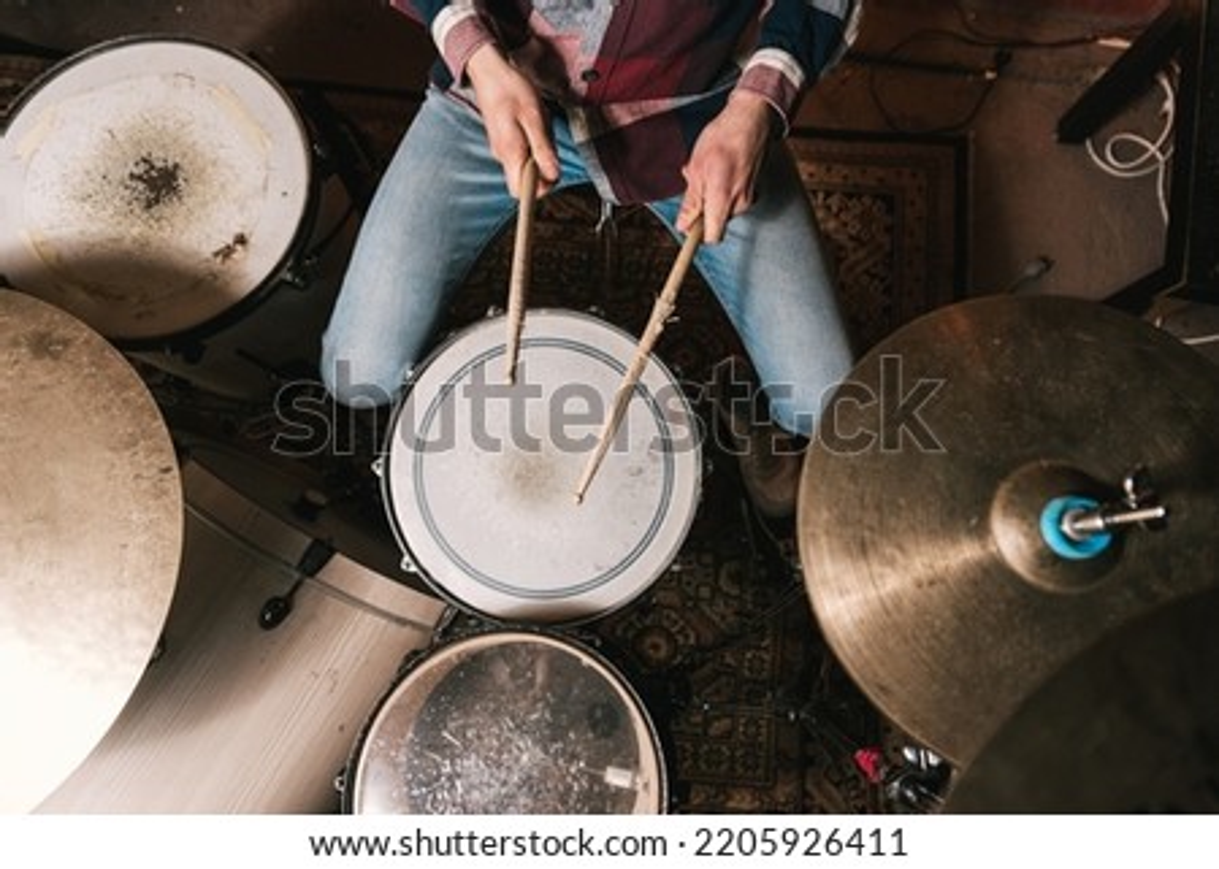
**Taking depth into account, what's the distance between the shirt cuff @ (776, 82) and the blue jeans @ (475, 209)? Use a full sentence.**
Taking depth into account, the shirt cuff @ (776, 82) and the blue jeans @ (475, 209) are 39 cm apart.

**Work out how far the spot at pixel (415, 334) is from the drum shell @ (543, 499). Use a full sentence.**
The estimated distance from the drum shell @ (543, 499) to the spot at pixel (415, 334) is 27 cm.

**Report the depth value at the drumstick @ (643, 353). Use a full sentence.**
As far as I can tell, the drumstick @ (643, 353) is 133 cm from the camera.

**i need the depth for the blue jeans @ (475, 209)
Use a full sentence.**
Along the camera's viewing axis, the blue jeans @ (475, 209) are 154 cm out.

**Range to the spot at pixel (415, 334)? Use a full sentence.**
The spot at pixel (415, 334) is at a depth of 154 cm.

**what is distance between the drumstick @ (643, 353) and the spot at pixel (445, 518)
Use a full sentence.**
Between the drumstick @ (643, 353) and the spot at pixel (445, 518), the distance is 30 cm.

